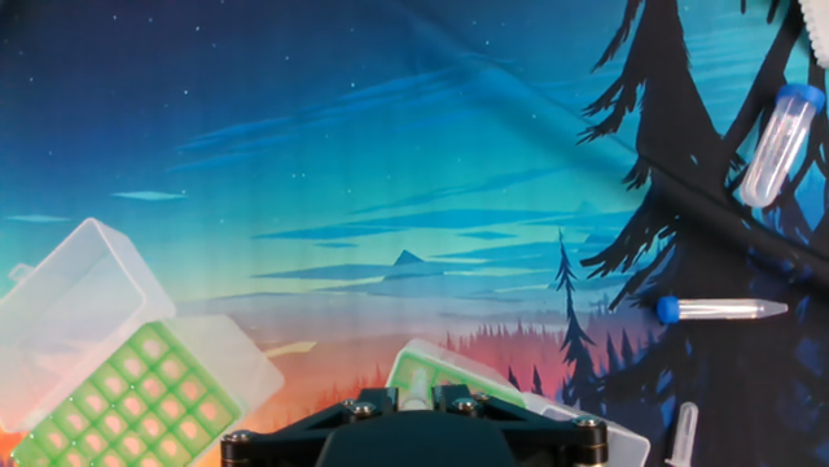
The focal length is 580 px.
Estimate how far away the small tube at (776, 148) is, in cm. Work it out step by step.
Physical size ≈ 10.6 cm
Endpoints: (749, 204), (808, 85)
Size in pixels = √((808 − 749)² + (204 − 85)²) = 133 px
Distance from the camera = focal length × physical size / size in pixels = 580 × 10.6 / 133 = 46.2 cm
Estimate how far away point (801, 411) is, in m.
0.487
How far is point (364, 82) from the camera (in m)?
0.516
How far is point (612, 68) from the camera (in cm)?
51.2
